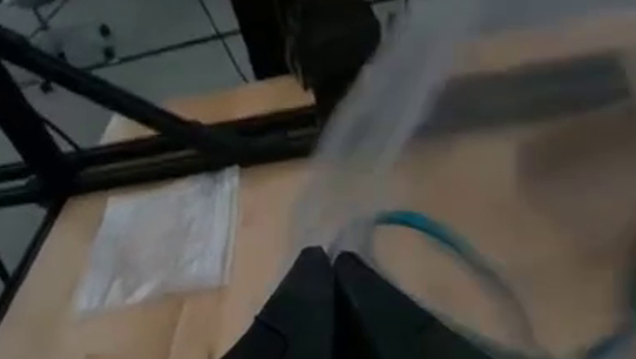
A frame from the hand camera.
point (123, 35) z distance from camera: 2.959 m
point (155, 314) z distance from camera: 0.477 m
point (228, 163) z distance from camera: 0.607 m
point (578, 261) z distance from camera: 0.423 m
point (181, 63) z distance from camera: 2.506 m
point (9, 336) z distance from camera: 0.497 m
